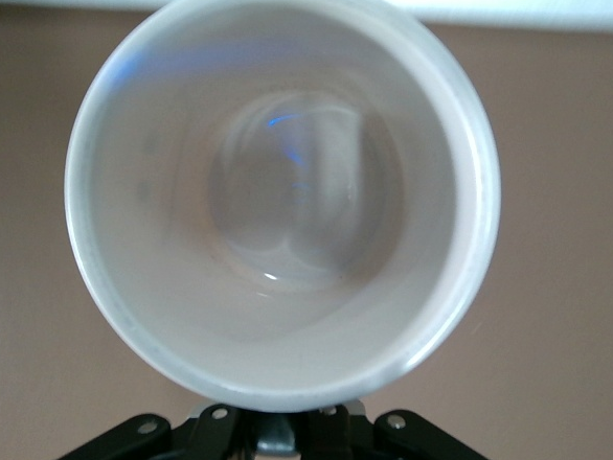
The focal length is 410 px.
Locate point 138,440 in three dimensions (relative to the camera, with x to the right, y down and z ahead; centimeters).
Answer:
(-4.3, 5.4, 10.3)

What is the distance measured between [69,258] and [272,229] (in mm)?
107

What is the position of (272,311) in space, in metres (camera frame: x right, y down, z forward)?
(-0.012, 0.028, 0.141)

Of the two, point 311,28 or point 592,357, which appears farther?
point 592,357

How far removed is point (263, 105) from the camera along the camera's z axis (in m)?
0.157

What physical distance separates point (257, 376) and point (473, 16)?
19.1 centimetres

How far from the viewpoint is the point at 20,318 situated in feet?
0.663

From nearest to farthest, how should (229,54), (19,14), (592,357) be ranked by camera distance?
1. (229,54)
2. (19,14)
3. (592,357)

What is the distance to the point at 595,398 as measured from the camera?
0.217 m

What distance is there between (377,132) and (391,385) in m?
0.132

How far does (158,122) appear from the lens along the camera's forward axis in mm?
111

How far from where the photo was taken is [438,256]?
11.2cm

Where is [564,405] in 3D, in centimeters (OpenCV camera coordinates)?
(14.0, 9.5, 21.6)

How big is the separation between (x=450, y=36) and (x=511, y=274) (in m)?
0.123

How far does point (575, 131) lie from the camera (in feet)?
0.657

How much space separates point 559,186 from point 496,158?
0.050 metres

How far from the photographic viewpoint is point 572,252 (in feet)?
0.680

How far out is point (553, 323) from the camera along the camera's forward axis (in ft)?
0.692

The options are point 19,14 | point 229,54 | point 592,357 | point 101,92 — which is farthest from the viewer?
point 592,357

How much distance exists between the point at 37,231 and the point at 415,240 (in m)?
0.179

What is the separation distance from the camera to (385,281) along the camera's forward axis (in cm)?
14.5

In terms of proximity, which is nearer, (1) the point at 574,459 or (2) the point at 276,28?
(2) the point at 276,28
